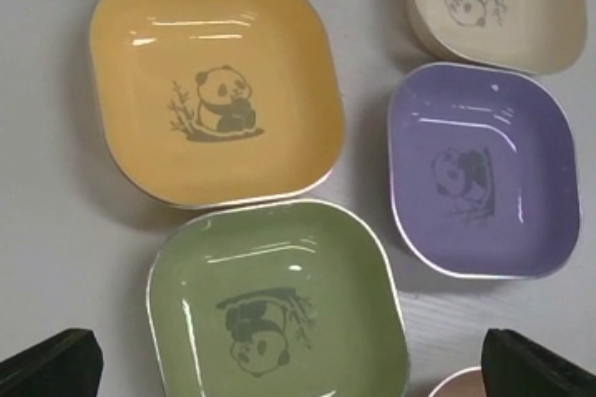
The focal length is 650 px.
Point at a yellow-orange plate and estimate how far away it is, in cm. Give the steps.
Pixel: (214, 65)
Opposite edges: (100, 102), (333, 64)
Span in pixels = √((333 - 100)² + (102 - 64)²) = 236 px
Physical span ≈ 14.2 cm
Depth = focal length × physical span / span in pixels = 650 × 14.2 / 236 = 39.1 cm
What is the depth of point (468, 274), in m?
0.42
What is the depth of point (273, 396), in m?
0.38
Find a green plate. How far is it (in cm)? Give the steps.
Pixel: (273, 309)
Opposite edges: (158, 359), (397, 309)
Span in pixels = √((397 - 158)² + (359 - 309)²) = 244 px
Physical span ≈ 14.3 cm
Depth = focal length × physical span / span in pixels = 650 × 14.3 / 244 = 38.1 cm
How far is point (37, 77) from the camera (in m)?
0.37
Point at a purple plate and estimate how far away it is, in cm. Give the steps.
Pixel: (483, 181)
Opposite edges: (480, 68), (489, 277)
Span in pixels = √((489 - 480)² + (277 - 68)²) = 209 px
Physical span ≈ 14.2 cm
Depth = focal length × physical span / span in pixels = 650 × 14.2 / 209 = 44.2 cm
